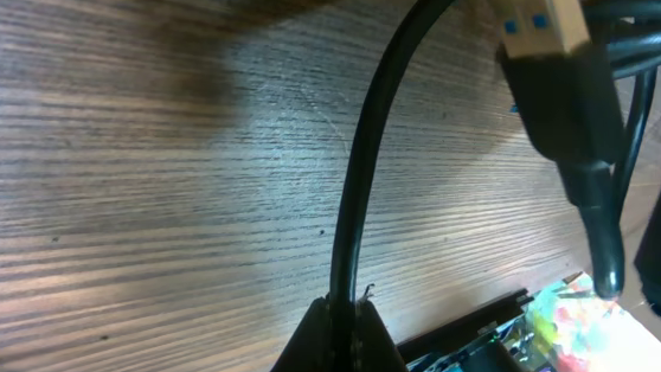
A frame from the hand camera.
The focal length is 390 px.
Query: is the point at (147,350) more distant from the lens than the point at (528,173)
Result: No.
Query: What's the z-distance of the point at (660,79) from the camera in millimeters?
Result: Approximately 201 mm.
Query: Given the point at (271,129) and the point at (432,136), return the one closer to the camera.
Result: The point at (271,129).
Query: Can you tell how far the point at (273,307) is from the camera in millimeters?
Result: Approximately 171 mm.
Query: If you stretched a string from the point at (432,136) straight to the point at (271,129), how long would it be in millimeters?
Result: Approximately 62 mm.
